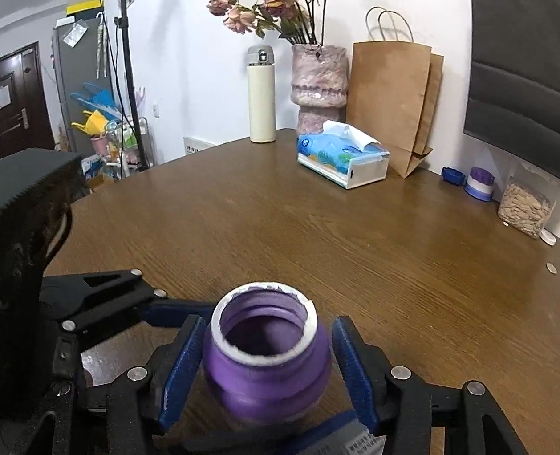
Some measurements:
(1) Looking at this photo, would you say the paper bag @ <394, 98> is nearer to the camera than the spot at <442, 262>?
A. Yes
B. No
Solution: B
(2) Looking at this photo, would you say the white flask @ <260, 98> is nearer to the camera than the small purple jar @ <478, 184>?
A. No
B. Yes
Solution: A
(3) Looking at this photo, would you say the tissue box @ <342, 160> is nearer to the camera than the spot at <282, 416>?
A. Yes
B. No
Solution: B
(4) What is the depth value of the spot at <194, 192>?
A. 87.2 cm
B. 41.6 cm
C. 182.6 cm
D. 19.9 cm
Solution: B
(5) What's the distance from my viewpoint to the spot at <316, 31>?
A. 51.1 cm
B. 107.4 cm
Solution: A
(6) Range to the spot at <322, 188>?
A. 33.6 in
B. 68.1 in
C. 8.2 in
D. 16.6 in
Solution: D
